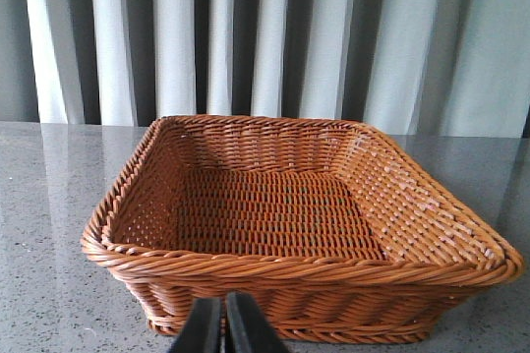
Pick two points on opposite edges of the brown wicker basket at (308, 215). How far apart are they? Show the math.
Real size ≈ 24.0 cm
Opposite edges: (90, 220), (502, 238)
Apparent size = √((502 - 90)² + (238 - 220)²) = 412 px
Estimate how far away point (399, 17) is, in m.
0.693
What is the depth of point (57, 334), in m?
0.294
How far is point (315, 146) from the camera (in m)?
0.550
